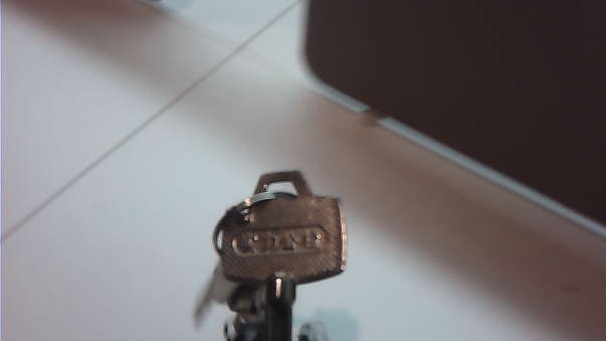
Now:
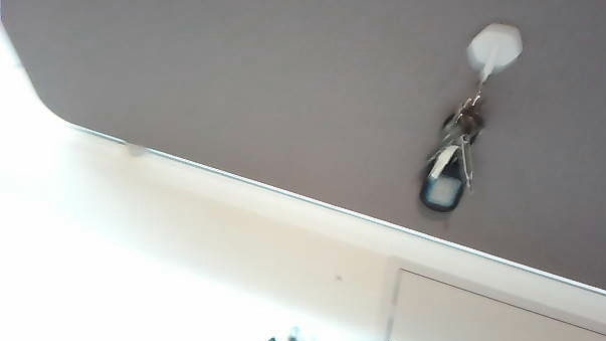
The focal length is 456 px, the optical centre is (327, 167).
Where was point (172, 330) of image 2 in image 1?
[399, 297]
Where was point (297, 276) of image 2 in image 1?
[522, 276]
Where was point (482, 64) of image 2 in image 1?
out of view
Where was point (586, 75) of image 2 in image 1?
out of view
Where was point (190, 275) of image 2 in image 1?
[415, 248]
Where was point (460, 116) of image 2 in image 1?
out of view
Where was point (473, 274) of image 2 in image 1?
out of view
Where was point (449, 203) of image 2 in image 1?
out of view
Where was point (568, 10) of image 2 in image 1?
out of view
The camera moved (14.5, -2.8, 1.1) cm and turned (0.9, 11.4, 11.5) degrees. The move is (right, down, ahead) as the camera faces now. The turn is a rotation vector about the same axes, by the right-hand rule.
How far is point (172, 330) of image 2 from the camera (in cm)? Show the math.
Match in image 1: (399, 297)
Lens distortion: small
Corrected for the turn = (399, 297) rotated by (-0.9, -11.4, -11.5) degrees = (333, 295)
Disparity in x = 333 - 172 = 161 px
Pixels from centre = 333 - 327 = 6 px
Depth = (focal length * move right - pixels from centre * move ahead) / disparity = (456 * 14.5 - 6 * 1.1) / 161 = (6612 - 6.6) / 161 = 6605.4 / 161 = 41.0 cm
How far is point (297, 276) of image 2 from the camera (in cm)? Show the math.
Match in image 1: (522, 276)
Lens distortion: small
Corrected for the turn = (522, 276) rotated by (-0.9, -11.4, -11.5) degrees = (440, 246)
Disparity in x = 440 - 297 = 143 px
Pixels from centre = 440 - 327 = 113 px
Depth = (focal length * move right - pixels from centre * move ahead) / disparity = (456 * 14.5 - 113 * 1.1) / 143 = (6612 - 124.3) / 143 = 6487.7 / 143 = 45.4 cm
